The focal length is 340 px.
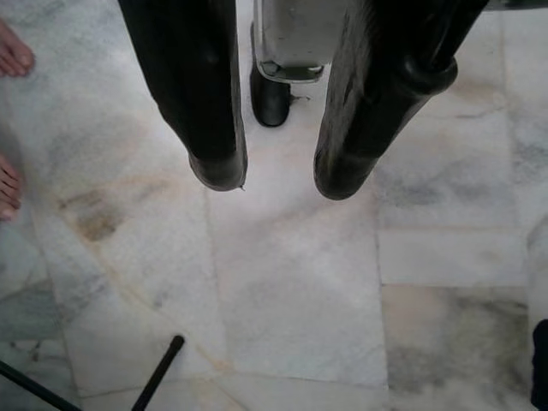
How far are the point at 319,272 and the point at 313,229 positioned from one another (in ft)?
0.28

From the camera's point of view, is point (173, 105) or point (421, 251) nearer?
point (173, 105)

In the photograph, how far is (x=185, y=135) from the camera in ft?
0.23

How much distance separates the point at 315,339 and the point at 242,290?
18.0 centimetres

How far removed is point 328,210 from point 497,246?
14.02 inches

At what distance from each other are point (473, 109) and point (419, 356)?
50.7cm

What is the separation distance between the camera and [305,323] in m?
0.68

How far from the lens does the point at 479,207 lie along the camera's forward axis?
0.66m

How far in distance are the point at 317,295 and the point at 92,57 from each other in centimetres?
61.1

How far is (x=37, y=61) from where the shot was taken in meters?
0.60

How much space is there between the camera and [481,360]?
70.6 centimetres

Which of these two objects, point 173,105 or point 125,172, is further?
point 125,172

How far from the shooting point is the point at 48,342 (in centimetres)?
66.7

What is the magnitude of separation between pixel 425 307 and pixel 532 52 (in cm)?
52.6

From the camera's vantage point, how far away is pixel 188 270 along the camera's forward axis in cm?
65.8

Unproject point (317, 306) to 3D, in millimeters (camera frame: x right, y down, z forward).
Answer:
(85, 192, 674)

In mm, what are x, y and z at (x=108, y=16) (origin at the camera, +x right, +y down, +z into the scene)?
(-296, -344, 595)

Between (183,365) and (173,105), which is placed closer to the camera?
(173,105)

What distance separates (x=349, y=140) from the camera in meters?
0.07

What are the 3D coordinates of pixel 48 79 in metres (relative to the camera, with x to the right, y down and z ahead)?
(-0.410, -0.237, 0.605)

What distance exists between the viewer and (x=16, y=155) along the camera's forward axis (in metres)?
0.62
